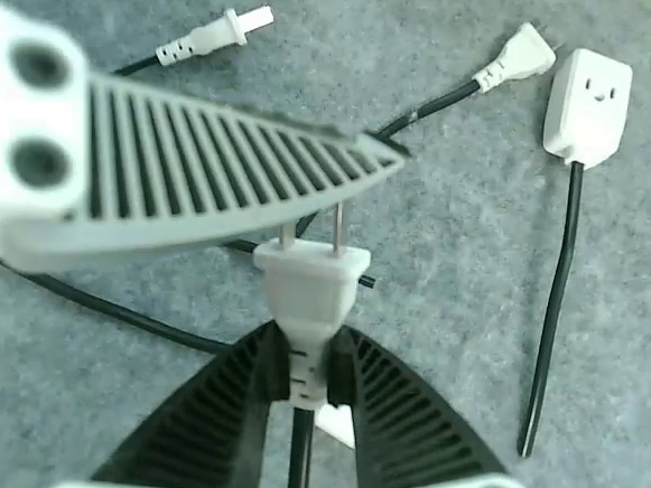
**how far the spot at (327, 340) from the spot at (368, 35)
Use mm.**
176 mm

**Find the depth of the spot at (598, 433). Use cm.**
20.3 cm

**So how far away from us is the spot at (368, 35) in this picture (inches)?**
9.5 in

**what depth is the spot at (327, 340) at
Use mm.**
115 mm

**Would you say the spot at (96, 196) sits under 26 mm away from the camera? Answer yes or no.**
No

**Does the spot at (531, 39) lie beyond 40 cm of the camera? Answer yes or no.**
No

